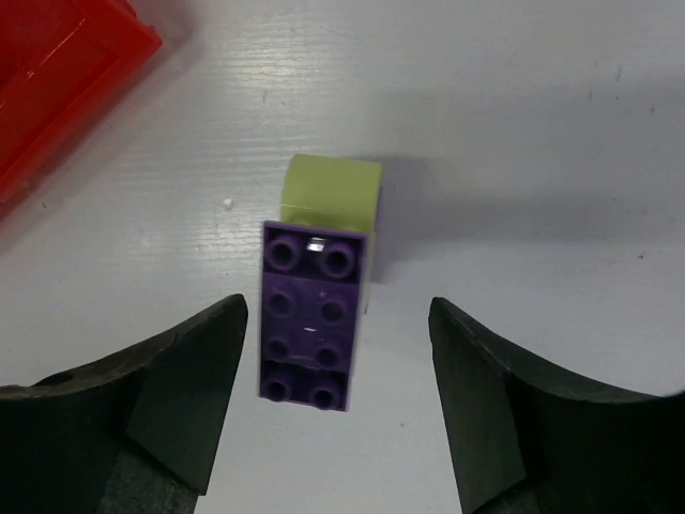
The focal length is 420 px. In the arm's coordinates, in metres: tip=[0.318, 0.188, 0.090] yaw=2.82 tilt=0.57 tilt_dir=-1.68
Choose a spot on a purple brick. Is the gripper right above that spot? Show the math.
Purple brick: pixel (310, 317)
Where the gripper would land: (335, 306)
Error right in the picture ≈ -0.005 m
Error up in the picture ≈ 0.003 m
Picture right, in the arm's axes = (cos(yaw), sin(yaw)) = (cos(2.82), sin(2.82)) = (-0.949, 0.316)
Picture up, in the arm's axes = (-sin(yaw), cos(yaw)) = (-0.316, -0.949)
Move = error right × picture right + error up × picture up = -0.005 × (-0.949, 0.316) + 0.003 × (-0.316, -0.949) = (0.004, -0.004) m
New position = tip + move = (0.318, 0.188) + (0.004, -0.004) = (0.322, 0.184) m
Length of the move = √(0.004² + (-0.004)²) = 0.006 m
Lined up (within 0.02 m)? 0.006 < 0.02, so yes
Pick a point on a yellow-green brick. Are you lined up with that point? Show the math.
Yellow-green brick: pixel (333, 193)
Where the gripper would land: (335, 306)
Error right in the picture ≈ -0.001 m
Error up in the picture ≈ 0.039 m
Picture right, in the arm's axes = (cos(yaw), sin(yaw)) = (cos(2.82), sin(2.82)) = (-0.949, 0.316)
Picture up, in the arm's axes = (-sin(yaw), cos(yaw)) = (-0.316, -0.949)
Move = error right × picture right + error up × picture up = -0.001 × (-0.949, 0.316) + 0.039 × (-0.316, -0.949) = (-0.011, -0.037) m
New position = tip + move = (0.318, 0.188) + (-0.011, -0.037) = (0.307, 0.151) m
Length of the move = √((-0.011)² + (-0.037)²) = 0.039 m
Lined up (within 0.02 m)? 0.039 ≥ 0.02, so no
